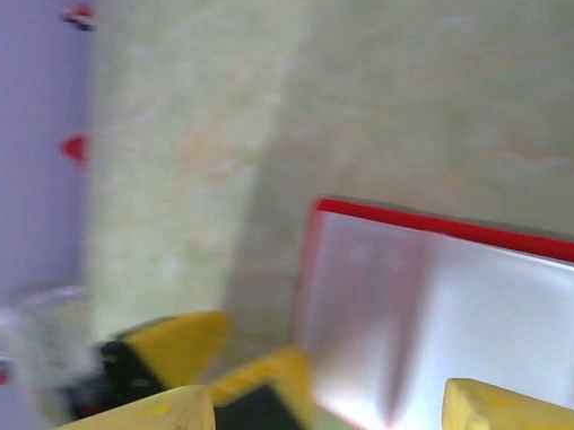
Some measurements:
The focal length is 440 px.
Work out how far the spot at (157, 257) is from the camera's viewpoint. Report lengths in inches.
15.4in
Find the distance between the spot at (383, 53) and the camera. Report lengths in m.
0.214m
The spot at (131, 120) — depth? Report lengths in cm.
44.6cm
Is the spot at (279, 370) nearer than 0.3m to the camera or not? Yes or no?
Yes
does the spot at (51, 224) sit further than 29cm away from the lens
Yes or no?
Yes
